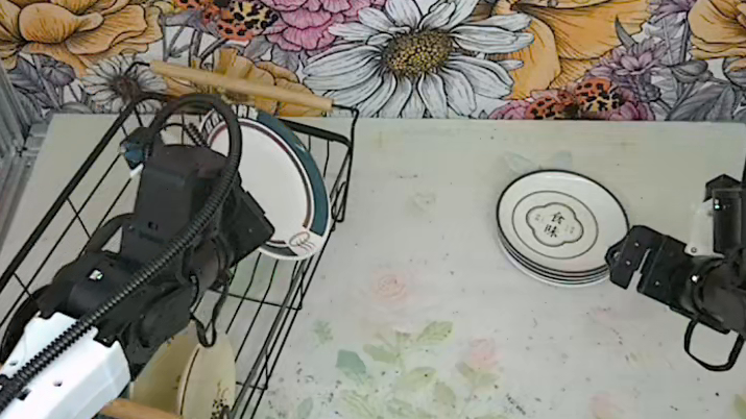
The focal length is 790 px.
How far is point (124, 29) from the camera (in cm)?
114.5
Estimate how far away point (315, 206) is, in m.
0.87
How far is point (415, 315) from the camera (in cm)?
102.2
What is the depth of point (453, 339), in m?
1.01
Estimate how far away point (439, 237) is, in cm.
110.6
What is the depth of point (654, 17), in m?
1.13
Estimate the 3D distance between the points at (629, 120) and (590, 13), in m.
0.25
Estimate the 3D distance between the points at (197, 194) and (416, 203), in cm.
60.4
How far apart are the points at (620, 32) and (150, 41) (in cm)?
68.3
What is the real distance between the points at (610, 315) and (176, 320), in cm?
65.8
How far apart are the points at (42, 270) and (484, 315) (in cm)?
55.1
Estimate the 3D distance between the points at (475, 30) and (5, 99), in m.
0.71
